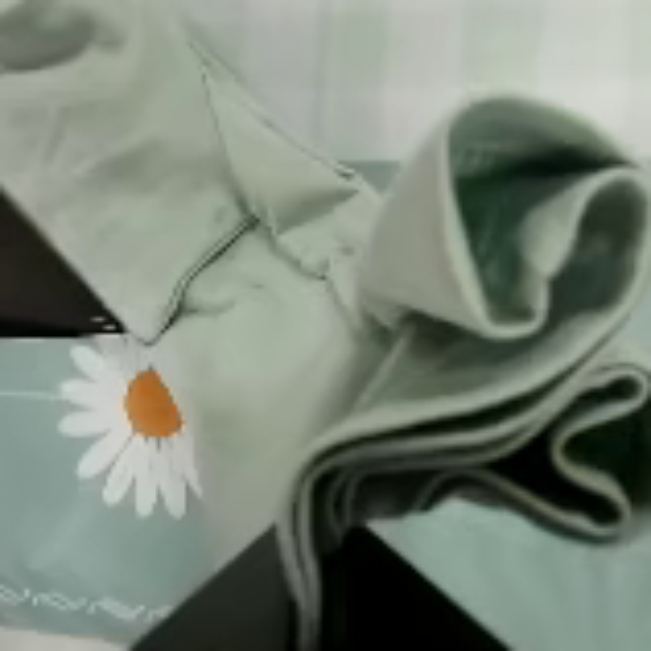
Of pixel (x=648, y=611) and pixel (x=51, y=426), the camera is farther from pixel (x=51, y=426).
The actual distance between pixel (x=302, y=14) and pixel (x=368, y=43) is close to 4.1 cm.
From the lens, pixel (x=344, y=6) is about 50.3 cm away.
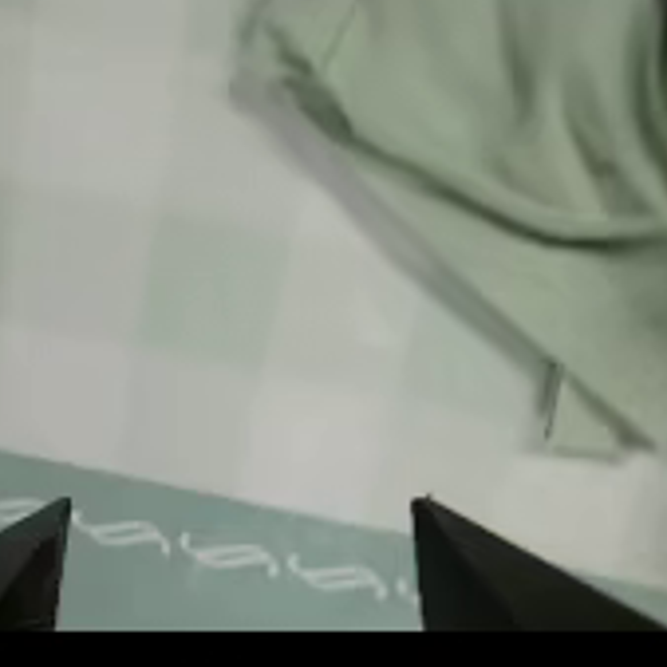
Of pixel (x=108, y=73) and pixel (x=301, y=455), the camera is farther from pixel (x=301, y=455).
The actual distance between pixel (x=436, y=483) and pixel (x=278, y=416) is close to 5.4 cm.
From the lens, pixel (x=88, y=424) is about 27.8 cm away.
